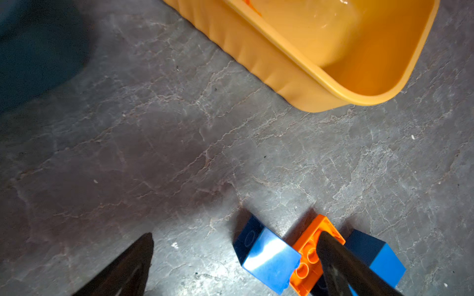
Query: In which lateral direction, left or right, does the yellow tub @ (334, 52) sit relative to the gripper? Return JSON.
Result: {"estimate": "right"}
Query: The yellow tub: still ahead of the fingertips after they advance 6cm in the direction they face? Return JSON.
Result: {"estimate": true}
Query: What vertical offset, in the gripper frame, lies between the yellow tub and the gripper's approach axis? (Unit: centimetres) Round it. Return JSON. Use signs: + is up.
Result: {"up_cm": 9}
